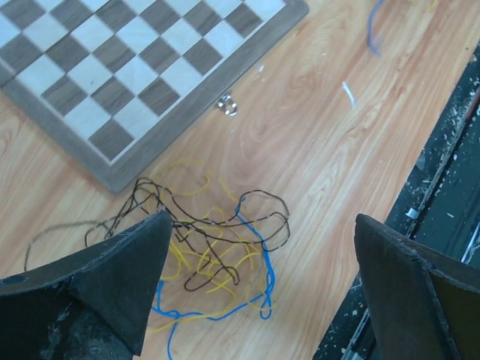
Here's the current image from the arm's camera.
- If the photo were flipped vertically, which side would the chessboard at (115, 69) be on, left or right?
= left
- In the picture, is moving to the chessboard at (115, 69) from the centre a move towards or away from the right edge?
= away from
